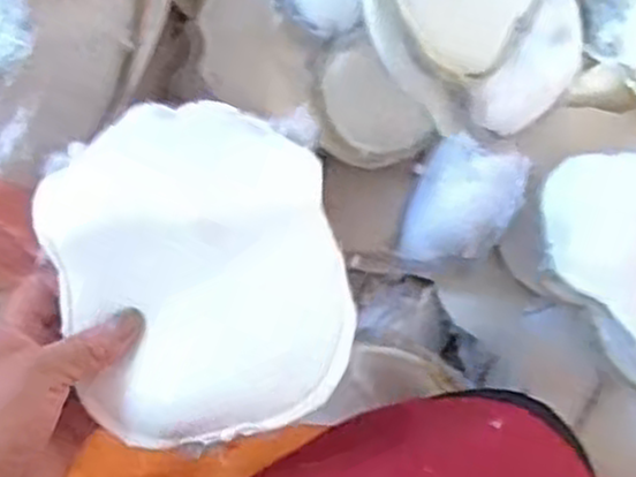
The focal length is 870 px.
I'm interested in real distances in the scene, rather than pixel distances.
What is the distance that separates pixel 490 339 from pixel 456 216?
0.103 metres

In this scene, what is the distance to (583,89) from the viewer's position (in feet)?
2.099

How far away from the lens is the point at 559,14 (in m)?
0.610

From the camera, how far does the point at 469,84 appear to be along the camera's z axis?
584mm

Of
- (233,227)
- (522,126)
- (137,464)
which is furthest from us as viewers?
(522,126)

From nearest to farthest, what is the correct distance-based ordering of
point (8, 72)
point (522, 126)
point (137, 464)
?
point (8, 72), point (137, 464), point (522, 126)

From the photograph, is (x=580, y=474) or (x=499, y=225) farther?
(x=499, y=225)

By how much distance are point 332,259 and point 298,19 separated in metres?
0.209

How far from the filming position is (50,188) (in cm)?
44.1

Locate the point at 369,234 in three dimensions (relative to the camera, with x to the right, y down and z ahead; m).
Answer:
(0.038, -0.003, 0.650)

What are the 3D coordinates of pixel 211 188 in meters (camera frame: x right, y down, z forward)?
(-0.052, -0.024, 0.421)

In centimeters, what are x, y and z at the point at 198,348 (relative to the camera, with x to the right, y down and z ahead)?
(-5.9, 5.5, 42.9)

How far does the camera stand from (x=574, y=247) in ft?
1.917

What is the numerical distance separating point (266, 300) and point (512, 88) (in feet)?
0.861

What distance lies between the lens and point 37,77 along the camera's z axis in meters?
0.469

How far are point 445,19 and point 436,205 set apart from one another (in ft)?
0.432

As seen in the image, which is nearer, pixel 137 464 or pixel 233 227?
pixel 233 227

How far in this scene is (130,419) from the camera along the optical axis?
16.93 inches

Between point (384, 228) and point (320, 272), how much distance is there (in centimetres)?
23.3

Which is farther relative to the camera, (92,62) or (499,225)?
(499,225)

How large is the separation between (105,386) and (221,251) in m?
0.092

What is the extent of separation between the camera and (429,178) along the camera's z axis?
633mm

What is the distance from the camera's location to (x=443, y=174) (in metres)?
0.624
